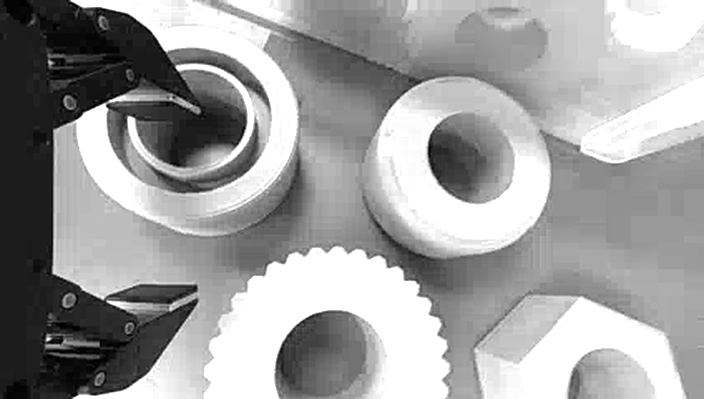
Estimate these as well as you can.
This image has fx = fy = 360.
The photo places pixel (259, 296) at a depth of 155 mm.
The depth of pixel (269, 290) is 156 mm.
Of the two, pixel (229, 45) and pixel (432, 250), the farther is pixel (432, 250).
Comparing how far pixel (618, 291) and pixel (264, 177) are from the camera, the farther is pixel (618, 291).
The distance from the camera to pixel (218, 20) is 233 mm.
